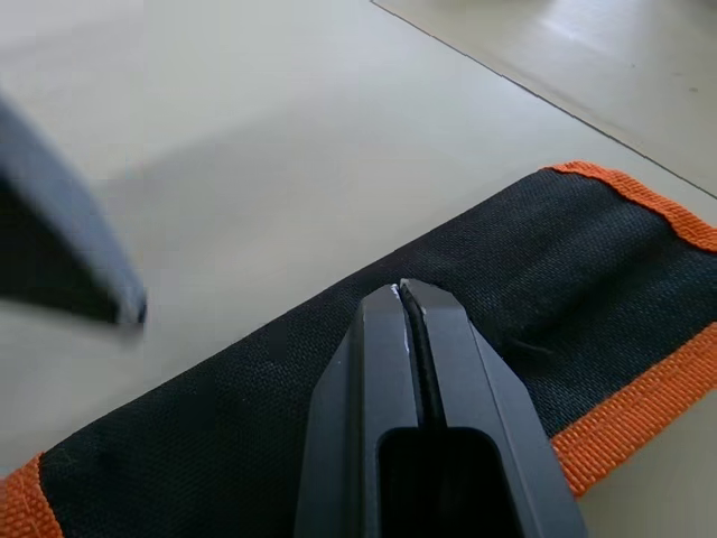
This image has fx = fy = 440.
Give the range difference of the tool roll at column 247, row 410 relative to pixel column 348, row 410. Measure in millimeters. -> 29
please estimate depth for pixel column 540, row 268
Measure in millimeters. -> 109
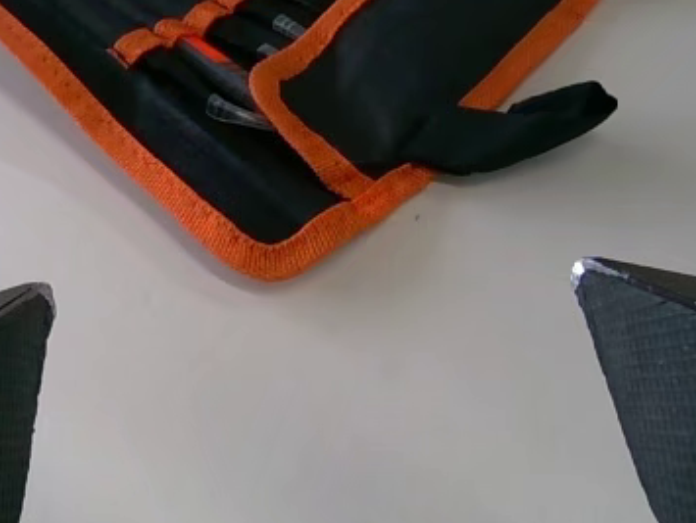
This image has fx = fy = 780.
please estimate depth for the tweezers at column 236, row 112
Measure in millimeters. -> 220
